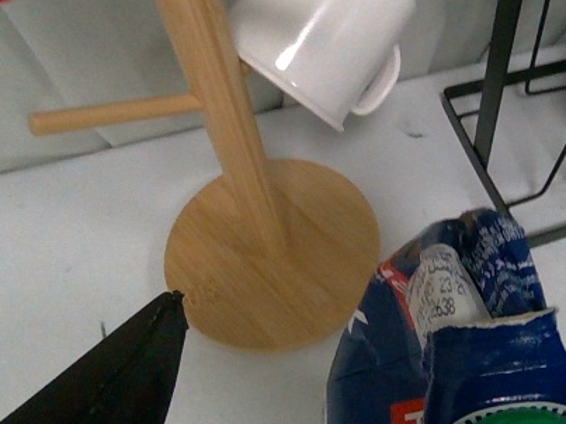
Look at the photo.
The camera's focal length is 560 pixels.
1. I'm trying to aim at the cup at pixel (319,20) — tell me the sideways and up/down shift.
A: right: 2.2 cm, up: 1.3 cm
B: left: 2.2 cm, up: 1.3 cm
B
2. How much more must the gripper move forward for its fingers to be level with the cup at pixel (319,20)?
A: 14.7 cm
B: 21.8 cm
A
